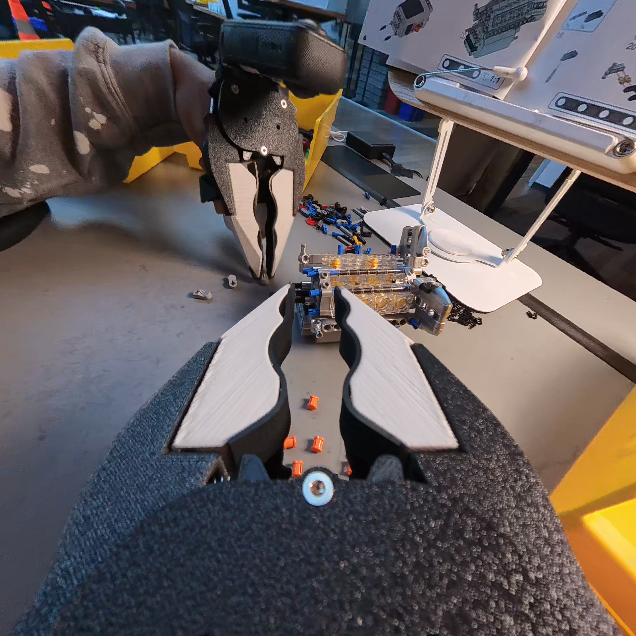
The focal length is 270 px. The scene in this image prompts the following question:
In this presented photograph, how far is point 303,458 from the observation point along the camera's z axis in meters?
0.175

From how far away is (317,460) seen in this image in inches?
6.89

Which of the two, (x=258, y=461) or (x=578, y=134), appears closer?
(x=258, y=461)

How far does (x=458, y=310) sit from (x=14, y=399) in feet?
1.231

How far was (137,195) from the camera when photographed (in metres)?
0.353

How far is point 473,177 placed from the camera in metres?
2.328

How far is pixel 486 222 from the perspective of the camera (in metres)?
0.465

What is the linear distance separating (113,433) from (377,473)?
18.3cm

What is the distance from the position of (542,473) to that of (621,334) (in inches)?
9.82

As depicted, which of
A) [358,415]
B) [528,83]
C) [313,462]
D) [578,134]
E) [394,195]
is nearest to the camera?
[358,415]

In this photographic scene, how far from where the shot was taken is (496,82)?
239 millimetres

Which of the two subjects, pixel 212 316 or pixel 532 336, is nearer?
pixel 212 316

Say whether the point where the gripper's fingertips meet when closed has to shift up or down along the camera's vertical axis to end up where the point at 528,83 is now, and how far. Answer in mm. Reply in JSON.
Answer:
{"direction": "up", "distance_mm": 187}

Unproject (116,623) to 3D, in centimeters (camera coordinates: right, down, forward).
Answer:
(-2.8, 4.3, 3.7)

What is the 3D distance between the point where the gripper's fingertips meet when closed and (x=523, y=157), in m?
2.120

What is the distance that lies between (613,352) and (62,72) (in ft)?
1.937

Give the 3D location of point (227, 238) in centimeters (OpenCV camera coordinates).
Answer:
(-10.9, -9.6, 32.1)

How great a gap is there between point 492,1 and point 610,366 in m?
0.358

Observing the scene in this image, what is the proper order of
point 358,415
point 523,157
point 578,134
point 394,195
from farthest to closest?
point 523,157
point 394,195
point 578,134
point 358,415

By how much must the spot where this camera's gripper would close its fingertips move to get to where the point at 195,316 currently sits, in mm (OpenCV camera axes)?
(-109, 13, 85)

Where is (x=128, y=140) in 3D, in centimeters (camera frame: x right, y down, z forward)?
(-18.3, -17.1, 25.7)

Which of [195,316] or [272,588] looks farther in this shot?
[195,316]

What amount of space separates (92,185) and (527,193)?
3.785m

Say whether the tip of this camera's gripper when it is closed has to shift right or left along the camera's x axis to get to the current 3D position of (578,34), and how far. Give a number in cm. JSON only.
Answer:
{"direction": "right", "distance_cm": 20.2}

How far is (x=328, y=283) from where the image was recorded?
196 mm

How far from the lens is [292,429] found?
185 millimetres

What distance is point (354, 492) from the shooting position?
0.051 meters
